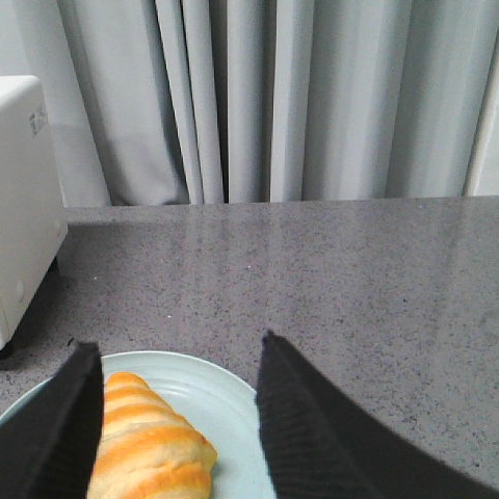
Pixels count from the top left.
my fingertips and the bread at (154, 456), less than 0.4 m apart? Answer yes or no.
yes
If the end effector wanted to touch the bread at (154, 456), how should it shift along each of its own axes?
left: 0.016 m; down: 0.149 m; forward: 0.132 m
